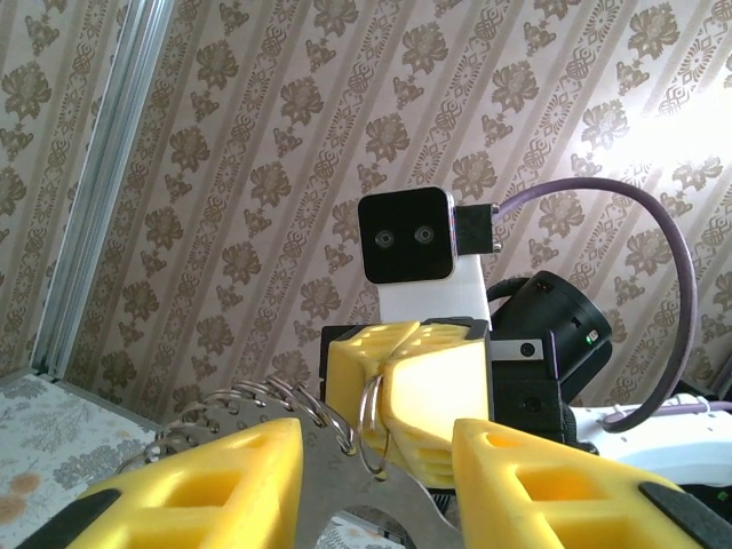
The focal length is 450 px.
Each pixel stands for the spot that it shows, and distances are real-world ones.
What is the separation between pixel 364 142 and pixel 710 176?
1.646 ft

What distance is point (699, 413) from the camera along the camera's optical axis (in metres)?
0.366

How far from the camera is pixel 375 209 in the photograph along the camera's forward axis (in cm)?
20.1

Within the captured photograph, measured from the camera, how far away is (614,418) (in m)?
0.333

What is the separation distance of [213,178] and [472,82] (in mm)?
422

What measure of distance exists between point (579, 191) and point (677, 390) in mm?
337

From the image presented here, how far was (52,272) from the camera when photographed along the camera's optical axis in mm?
722

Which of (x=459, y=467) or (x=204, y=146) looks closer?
(x=459, y=467)

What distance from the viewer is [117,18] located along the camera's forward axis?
0.629 metres

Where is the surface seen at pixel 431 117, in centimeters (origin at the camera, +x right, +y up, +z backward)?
(9.1, 23.3, -65.5)

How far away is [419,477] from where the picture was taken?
12.9 cm

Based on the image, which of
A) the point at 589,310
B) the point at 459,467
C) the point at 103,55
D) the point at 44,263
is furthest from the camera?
the point at 44,263

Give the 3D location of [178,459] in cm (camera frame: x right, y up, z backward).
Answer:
(-3.1, -3.0, -7.3)

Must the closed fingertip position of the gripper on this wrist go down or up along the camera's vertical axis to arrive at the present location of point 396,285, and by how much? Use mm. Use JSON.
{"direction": "up", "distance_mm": 30}

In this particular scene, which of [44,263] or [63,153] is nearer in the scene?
[63,153]

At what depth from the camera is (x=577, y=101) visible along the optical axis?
632 millimetres

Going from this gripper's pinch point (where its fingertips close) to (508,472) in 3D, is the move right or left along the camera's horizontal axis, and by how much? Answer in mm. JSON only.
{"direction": "right", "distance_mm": 19}

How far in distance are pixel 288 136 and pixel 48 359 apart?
571mm

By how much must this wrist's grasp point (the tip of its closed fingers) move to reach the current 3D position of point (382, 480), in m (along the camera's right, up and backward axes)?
(0.001, -0.016, -0.014)

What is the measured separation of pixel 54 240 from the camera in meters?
0.694

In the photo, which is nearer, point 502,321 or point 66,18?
point 502,321

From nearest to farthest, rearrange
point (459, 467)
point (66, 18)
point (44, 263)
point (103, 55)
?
1. point (459, 467)
2. point (66, 18)
3. point (103, 55)
4. point (44, 263)

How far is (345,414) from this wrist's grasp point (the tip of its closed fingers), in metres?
0.030

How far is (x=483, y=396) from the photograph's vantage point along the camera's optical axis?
126 mm

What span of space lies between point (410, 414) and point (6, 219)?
2.319ft

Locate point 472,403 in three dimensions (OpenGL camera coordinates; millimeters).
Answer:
(28, -35, -123)

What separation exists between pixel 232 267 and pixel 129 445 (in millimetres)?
307
